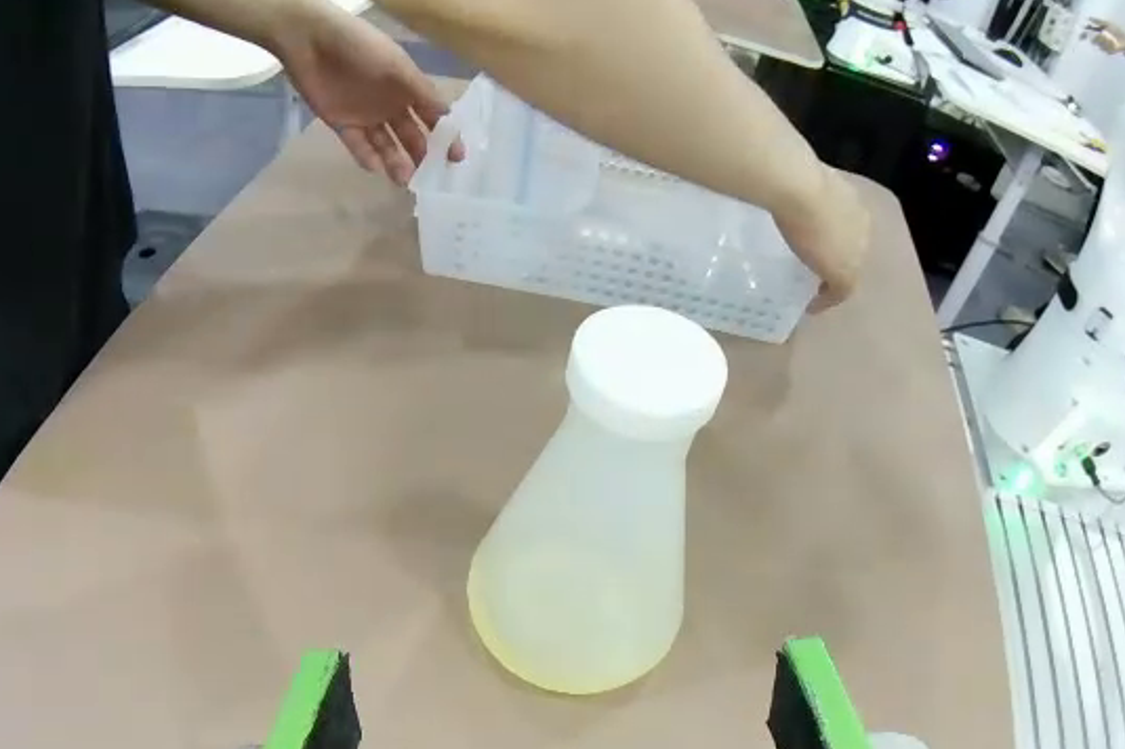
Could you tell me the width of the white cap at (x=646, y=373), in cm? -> Around 4.9 cm, I'd say.
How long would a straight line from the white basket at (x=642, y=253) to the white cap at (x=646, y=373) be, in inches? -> 10.6 in
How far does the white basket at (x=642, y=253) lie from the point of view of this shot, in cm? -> I'd say 48.6 cm.
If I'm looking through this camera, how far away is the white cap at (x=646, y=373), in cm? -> About 23.9 cm.
